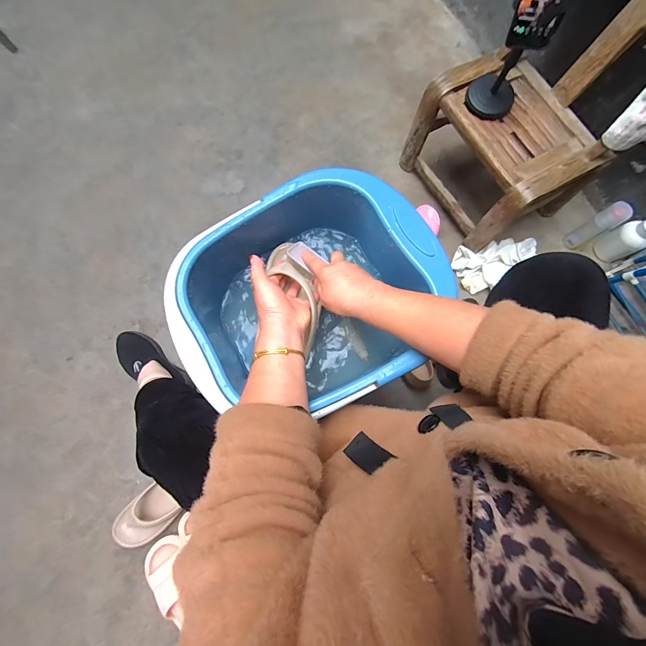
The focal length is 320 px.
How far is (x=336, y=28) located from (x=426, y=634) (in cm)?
155.5

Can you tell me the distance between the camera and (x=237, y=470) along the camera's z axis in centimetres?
27.9

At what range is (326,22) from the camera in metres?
1.14

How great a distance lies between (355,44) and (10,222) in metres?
1.28

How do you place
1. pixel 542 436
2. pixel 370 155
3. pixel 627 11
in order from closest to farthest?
pixel 542 436 < pixel 627 11 < pixel 370 155

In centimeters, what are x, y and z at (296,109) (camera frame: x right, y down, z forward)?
(-8.8, -71.6, 107.1)

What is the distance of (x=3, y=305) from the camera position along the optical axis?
0.92 metres

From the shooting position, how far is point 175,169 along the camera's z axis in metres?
1.06

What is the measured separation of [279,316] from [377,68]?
1181 millimetres

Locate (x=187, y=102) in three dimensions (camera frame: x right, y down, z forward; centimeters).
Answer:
(-47.1, -76.9, 111.4)

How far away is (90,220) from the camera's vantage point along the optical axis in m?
0.99

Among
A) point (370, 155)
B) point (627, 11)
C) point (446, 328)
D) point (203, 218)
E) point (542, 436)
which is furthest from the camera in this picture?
point (370, 155)

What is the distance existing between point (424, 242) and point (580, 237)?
795 millimetres

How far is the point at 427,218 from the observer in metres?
0.96

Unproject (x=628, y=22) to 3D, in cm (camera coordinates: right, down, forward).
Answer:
(60.7, -59.7, 63.6)

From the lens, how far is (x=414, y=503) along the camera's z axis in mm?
165

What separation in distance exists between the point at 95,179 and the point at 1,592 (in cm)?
112.0

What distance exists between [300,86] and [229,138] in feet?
1.03

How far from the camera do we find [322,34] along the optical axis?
3.704ft

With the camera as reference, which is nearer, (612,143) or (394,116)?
(612,143)

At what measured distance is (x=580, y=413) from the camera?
0.23 meters

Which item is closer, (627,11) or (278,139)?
(627,11)

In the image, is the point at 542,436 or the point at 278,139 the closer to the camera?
the point at 542,436
